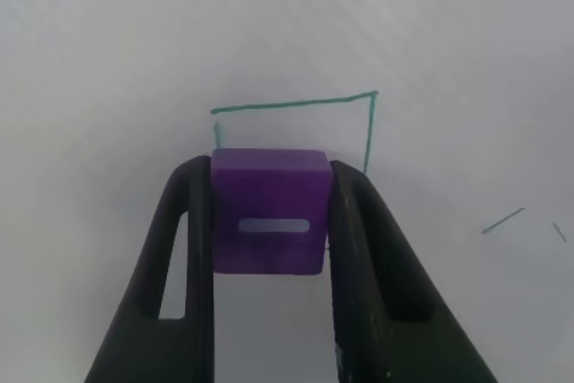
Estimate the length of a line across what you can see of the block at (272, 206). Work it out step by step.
Physical size ≈ 3.3 cm
Edge pixels: (272, 149), (272, 273)
Size in pixels = 273 - 149 = 124 px
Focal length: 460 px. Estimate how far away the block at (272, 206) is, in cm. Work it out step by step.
Distance from the camera = focal length × physical size / size in pixels = 460 × 3.3 / 124 = 12.2 cm
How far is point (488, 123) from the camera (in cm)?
13.1
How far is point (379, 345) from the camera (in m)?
0.075
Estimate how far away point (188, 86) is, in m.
0.129
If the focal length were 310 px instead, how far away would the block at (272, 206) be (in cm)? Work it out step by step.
Distance from the camera = focal length × physical size / size in pixels = 310 × 3.3 / 124 = 8.2 cm
